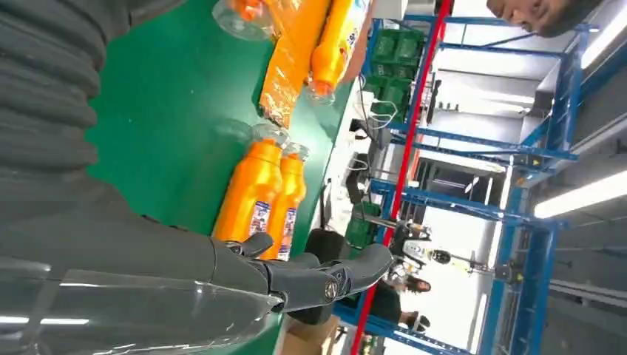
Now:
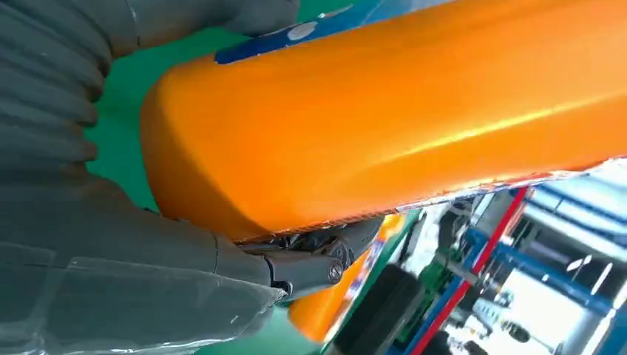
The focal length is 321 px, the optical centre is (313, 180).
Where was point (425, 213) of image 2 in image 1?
[329, 178]
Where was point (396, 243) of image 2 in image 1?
[312, 211]
